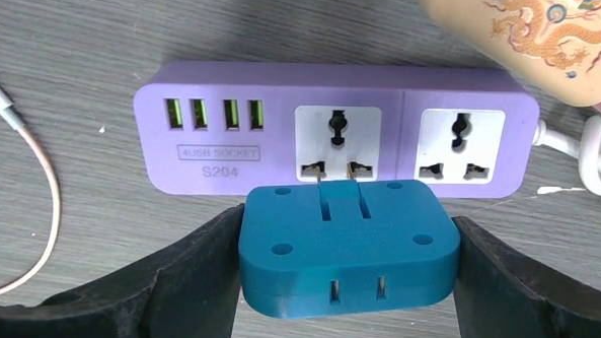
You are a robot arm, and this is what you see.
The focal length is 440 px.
If a push sent the blue plug at (350, 243) sliding toward the purple power strip at (213, 159), which direction would it head from the camera's viewpoint, right or left?
Answer:
left
Is the x-value of the blue plug at (350, 243) larger than that of the purple power strip at (213, 159) in the image?
Answer:
yes
Scanning this photo from top to bottom, which of the purple power strip at (213, 159) or the blue plug at (350, 243) do you reach last?
Answer:
the blue plug
